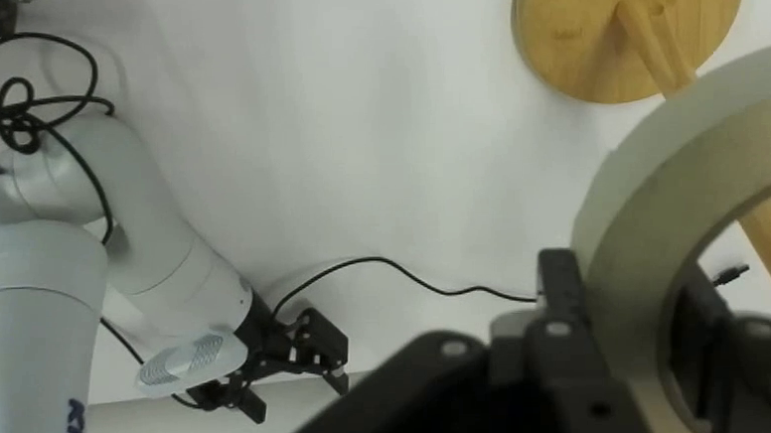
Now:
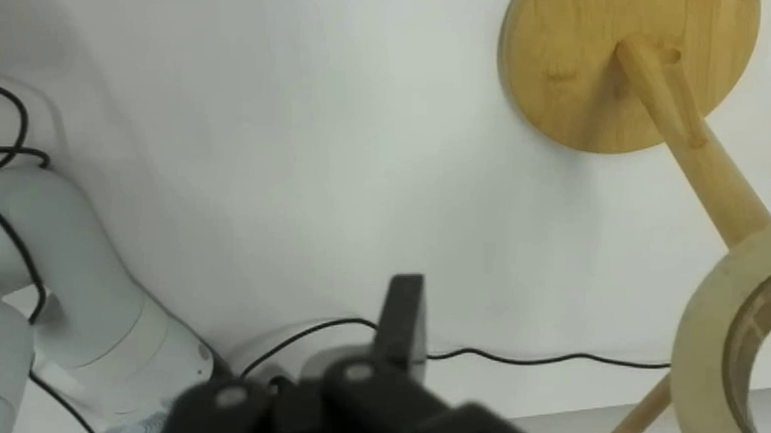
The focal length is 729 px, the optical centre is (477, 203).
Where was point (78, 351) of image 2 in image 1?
[139, 278]
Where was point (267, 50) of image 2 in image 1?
[308, 10]
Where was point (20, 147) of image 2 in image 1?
[91, 96]
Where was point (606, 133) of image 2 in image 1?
[609, 85]
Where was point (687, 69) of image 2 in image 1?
[676, 24]
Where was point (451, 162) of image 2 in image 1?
[468, 112]
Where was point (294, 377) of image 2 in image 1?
[324, 312]
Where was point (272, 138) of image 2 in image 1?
[310, 90]
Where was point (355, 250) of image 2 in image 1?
[381, 193]
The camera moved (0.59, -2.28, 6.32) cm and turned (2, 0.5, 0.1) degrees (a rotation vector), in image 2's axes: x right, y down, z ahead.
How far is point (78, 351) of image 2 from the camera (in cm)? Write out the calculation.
Match in image 1: (139, 278)
Lens distortion: small
With the camera's turn undone = (139, 278) rotated by (-2, -0.5, -0.1) degrees = (130, 305)
Shift in x = 130 - 78 = 52 px
Pixels from centre = 130 - 477 = -347 px
Depth = (focal length × move right - pixels from centre × move ahead) / shift = (729 × 0.59 - (-347) × 6.32) / 52 = (430.11 - (-2193.04)) / 52 = 2623.15 / 52 = 50.4 cm
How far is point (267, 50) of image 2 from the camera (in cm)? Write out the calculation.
Match in image 1: (308, 10)
Lens distortion: small
With the camera's turn undone = (308, 10) rotated by (-2, -0.5, -0.1) degrees = (302, 37)
Shift in x = 302 - 267 = 35 px
Pixels from centre = 302 - 477 = -175 px
Depth = (focal length × move right - pixels from centre × move ahead) / shift = (729 × 0.59 - (-175) × 6.32) / 35 = (430.11 - (-1106)) / 35 = 1536.11 / 35 = 43.9 cm
